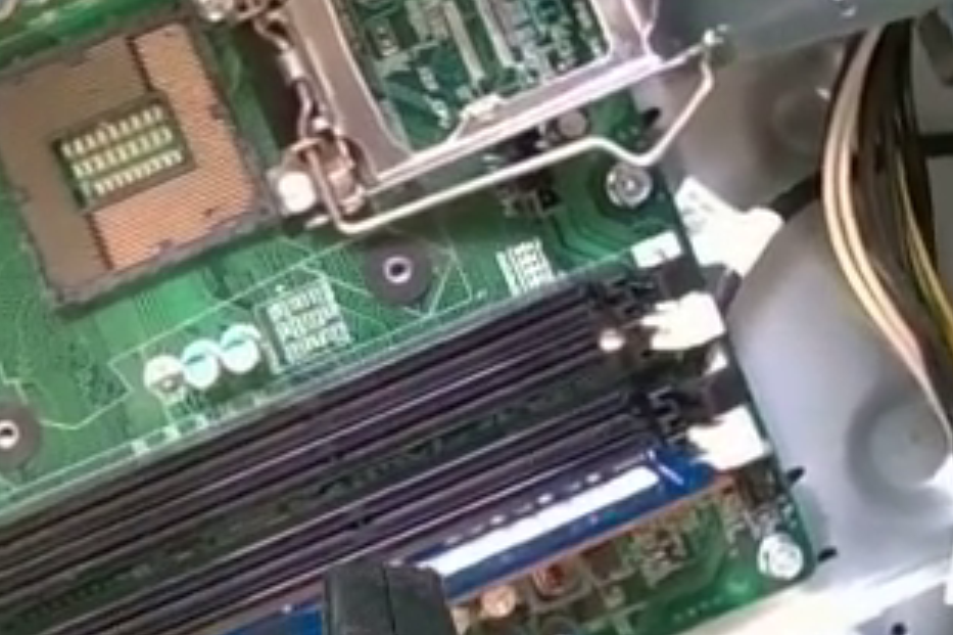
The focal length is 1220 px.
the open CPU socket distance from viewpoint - 212 mm
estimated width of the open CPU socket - 40 mm
